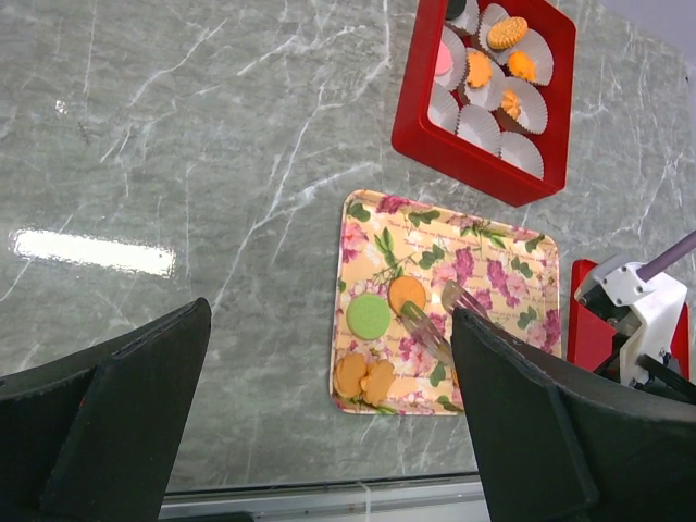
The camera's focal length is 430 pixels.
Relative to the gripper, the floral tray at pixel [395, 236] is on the right.
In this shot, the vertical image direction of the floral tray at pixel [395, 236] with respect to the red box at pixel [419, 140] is down.
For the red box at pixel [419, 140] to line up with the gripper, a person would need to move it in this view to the left.
